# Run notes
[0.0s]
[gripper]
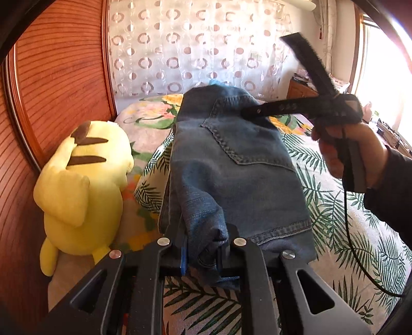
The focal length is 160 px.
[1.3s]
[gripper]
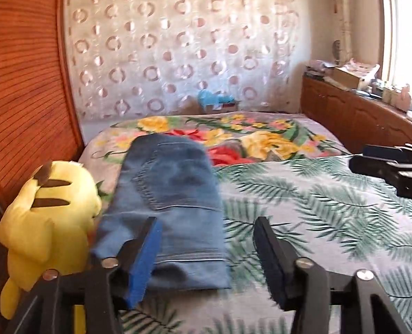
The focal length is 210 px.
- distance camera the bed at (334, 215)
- Approx. 28.3 cm.
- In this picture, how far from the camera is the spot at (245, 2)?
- Approx. 152.3 cm.
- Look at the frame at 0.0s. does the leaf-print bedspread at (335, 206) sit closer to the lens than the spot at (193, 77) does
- Yes.
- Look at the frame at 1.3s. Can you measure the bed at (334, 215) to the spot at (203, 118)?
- Approx. 111.7 cm.
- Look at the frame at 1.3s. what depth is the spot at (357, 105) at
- Approx. 136.2 cm.
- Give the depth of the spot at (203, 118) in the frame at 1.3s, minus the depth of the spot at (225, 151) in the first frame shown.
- 115.5 cm.
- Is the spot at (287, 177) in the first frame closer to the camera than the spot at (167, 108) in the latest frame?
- Yes.
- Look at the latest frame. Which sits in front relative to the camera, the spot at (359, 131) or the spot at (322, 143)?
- The spot at (322, 143).
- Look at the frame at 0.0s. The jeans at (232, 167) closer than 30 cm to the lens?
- Yes.
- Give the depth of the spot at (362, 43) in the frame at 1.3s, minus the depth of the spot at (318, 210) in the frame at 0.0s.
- 123.6 cm.
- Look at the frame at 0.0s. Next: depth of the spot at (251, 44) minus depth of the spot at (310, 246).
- Approx. 120.8 cm.
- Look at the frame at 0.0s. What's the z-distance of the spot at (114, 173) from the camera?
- Approx. 36.1 cm.
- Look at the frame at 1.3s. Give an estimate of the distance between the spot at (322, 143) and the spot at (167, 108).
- Approx. 140.4 cm.
